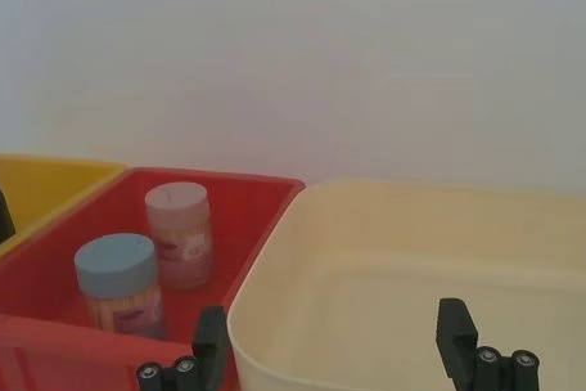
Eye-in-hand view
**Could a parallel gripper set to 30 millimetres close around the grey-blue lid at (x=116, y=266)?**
Nope

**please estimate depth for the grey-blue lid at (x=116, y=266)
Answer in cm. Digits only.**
31.6

